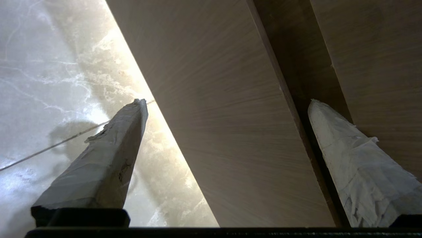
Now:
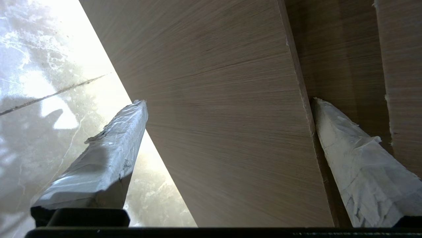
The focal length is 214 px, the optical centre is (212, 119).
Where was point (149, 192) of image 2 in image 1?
[186, 210]
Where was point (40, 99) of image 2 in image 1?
[97, 126]
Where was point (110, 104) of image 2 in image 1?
[152, 129]
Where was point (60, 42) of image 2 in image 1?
[113, 78]
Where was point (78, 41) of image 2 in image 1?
[128, 76]
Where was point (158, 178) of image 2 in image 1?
[194, 197]
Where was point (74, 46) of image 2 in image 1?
[124, 80]
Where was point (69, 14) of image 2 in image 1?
[121, 55]
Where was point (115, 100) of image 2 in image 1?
[156, 125]
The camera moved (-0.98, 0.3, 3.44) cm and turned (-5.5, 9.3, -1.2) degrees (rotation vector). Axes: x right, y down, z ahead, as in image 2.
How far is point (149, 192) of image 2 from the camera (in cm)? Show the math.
Match in image 1: (186, 210)
Lens distortion: small
With the camera's turn undone = (186, 210) rotated by (5.5, -9.3, 1.2) degrees = (150, 188)
Disparity in y = 188 − 192 = -4 px, too small to triangulate
Estimated depth ≈ 57.2 cm
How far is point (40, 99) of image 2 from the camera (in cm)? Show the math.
Match in image 1: (97, 126)
Lens distortion: small
With the camera's turn undone = (97, 126) rotated by (5.5, -9.3, 1.2) degrees = (47, 102)
Disparity in x = 47 − 40 = 7 px, too small to triangulate
Estimated depth ≈ 43.0 cm
